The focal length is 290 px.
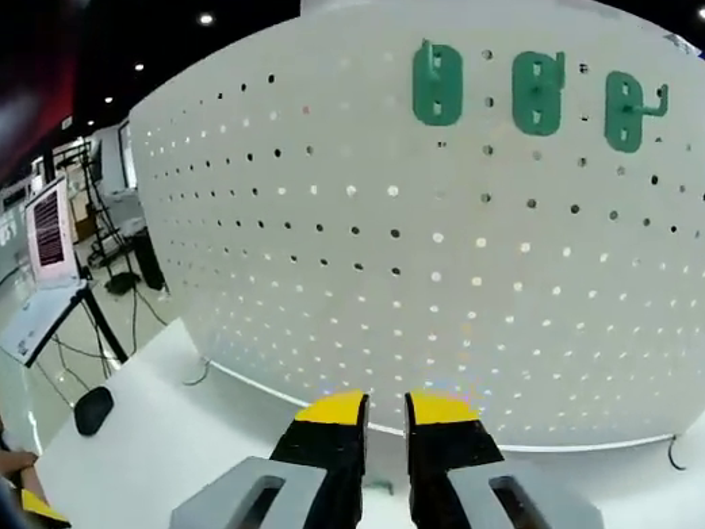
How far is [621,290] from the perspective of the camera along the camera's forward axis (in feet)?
0.39

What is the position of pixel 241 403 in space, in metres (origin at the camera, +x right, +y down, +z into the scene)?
(-0.149, 0.180, 0.322)

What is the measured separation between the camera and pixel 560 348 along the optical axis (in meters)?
0.15

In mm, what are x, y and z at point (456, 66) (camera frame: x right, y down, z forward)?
(48, -98, 110)

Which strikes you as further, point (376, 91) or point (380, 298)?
point (380, 298)

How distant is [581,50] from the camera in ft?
0.25

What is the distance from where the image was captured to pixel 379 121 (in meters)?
0.14

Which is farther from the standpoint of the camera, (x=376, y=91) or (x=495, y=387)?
(x=495, y=387)

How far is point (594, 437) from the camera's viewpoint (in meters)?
0.17

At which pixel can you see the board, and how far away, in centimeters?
[355,264], 18.9 centimeters

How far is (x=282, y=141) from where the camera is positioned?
16.9 centimetres

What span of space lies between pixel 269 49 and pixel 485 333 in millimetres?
237

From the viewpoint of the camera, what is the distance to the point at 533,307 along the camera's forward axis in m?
0.15

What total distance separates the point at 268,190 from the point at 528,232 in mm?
168

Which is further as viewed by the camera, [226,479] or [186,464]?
[186,464]

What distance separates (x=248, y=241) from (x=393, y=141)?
141mm

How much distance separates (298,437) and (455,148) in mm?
142

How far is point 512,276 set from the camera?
148 mm
